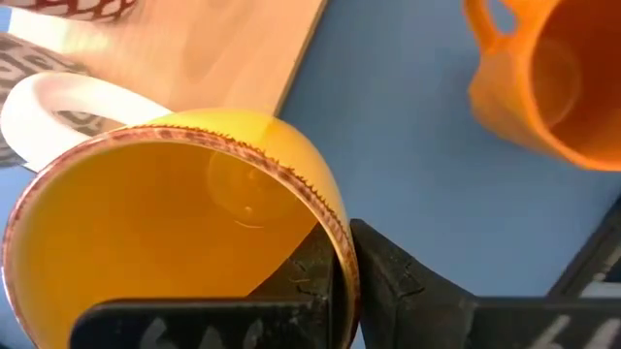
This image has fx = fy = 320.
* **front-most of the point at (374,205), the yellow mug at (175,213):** yellow mug at (175,213)
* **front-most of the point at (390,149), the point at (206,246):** point at (206,246)
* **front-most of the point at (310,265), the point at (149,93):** point at (310,265)
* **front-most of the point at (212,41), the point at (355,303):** point at (355,303)
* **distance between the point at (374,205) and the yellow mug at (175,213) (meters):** 0.15
